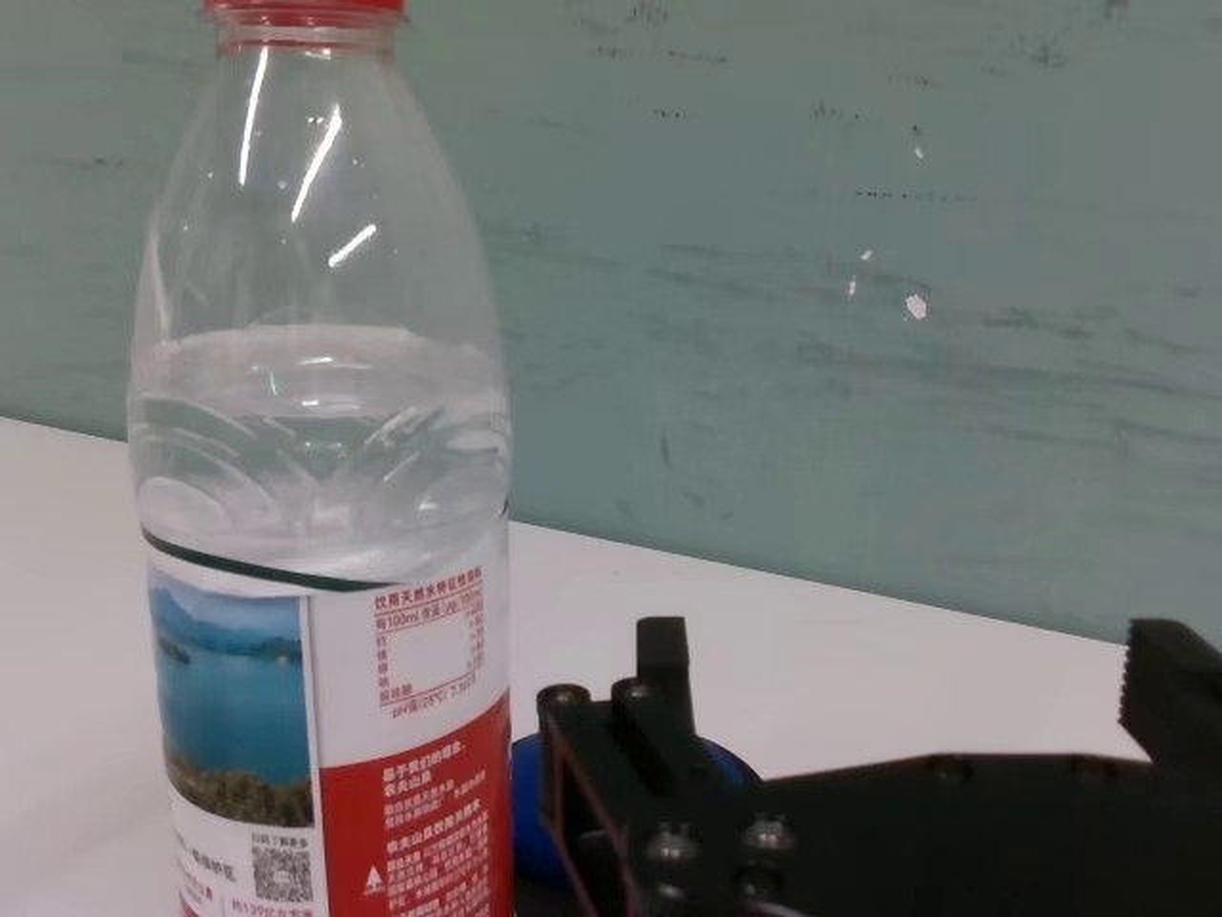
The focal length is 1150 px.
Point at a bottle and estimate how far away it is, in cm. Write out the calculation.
Position in the image: (323, 572)
Edges: (131, 460), (509, 457)
Size in pixels = sqrt((509 - 131)^2 + (460 - 457)^2) = 378 px
Real size: about 6.1 cm
Depth = focal length * real size / size in pixels = 1150 * 6.1 / 378 = 18.6 cm
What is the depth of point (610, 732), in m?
0.14
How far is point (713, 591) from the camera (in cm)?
49.1
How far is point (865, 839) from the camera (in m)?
0.11
